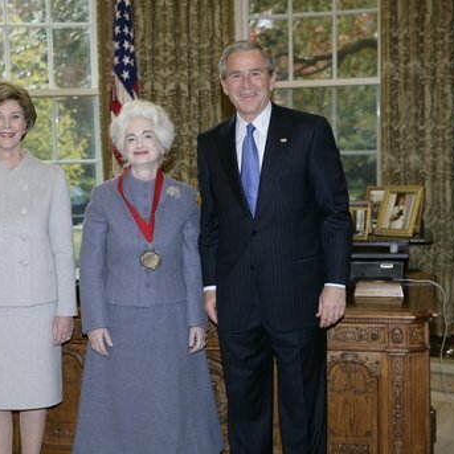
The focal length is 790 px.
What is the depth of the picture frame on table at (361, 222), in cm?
430.1
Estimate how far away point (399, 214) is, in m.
4.395
